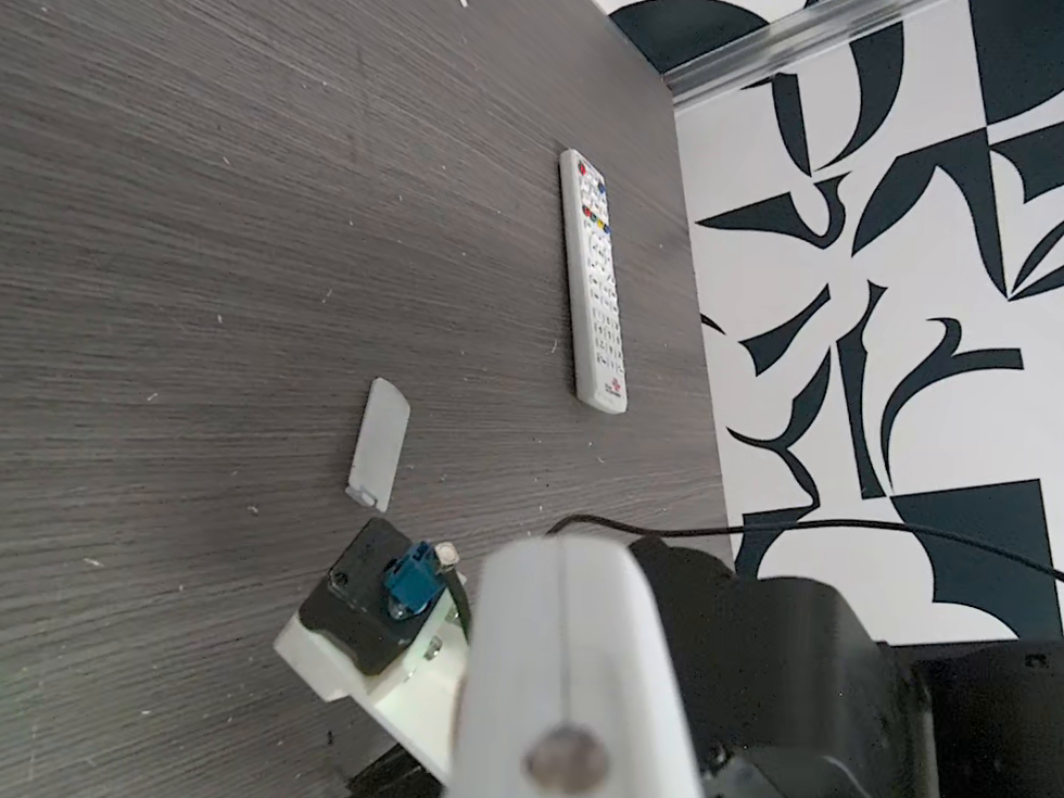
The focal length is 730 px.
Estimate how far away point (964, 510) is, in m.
0.74
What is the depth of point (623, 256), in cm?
64.3
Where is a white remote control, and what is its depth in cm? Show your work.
Location: (589, 248)
Opposite edges: (584, 157), (603, 411)
Size in pixels = √((603 - 584)² + (411 - 157)²) = 255 px
Real size ≈ 18.5 cm
Depth = focal length × real size / size in pixels = 730 × 18.5 / 255 = 53.0 cm
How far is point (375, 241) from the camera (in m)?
0.37
